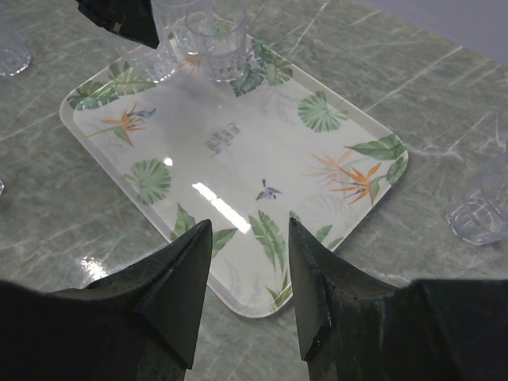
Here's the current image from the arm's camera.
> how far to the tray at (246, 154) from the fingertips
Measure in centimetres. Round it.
29 cm
